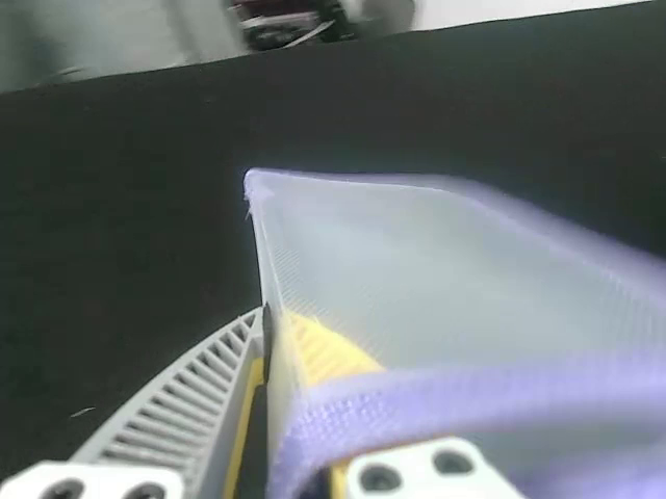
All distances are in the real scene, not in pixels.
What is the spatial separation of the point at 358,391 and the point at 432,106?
11.96 inches

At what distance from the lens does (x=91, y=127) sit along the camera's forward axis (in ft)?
1.068

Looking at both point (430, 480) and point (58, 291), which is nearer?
point (430, 480)

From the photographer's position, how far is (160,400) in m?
0.096

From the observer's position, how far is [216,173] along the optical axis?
30.7 centimetres

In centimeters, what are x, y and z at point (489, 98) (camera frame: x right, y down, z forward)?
(13.0, -11.2, 36.6)

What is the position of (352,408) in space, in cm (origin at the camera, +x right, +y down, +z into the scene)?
(0.6, 3.2, 9.2)

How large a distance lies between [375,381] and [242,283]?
0.170m

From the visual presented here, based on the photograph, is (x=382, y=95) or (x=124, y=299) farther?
(x=382, y=95)

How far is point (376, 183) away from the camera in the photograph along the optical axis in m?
0.298

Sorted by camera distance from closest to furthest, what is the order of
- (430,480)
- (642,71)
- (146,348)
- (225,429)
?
1. (430,480)
2. (225,429)
3. (146,348)
4. (642,71)

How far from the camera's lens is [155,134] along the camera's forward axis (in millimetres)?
325

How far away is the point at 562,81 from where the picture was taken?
0.382m

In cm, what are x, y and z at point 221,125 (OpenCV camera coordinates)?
(-7.1, -8.3, 33.4)

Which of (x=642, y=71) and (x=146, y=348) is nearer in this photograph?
(x=146, y=348)

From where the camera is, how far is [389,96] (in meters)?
0.363

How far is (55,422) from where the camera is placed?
0.698 ft

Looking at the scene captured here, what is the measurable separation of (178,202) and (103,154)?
67 millimetres

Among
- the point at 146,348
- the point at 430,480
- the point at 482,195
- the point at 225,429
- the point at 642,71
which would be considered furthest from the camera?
the point at 642,71

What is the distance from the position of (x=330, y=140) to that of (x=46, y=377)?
8.66 inches

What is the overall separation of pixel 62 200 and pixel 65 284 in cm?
6.2

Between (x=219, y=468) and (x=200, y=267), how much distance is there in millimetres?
187

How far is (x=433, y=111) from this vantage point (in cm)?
35.5
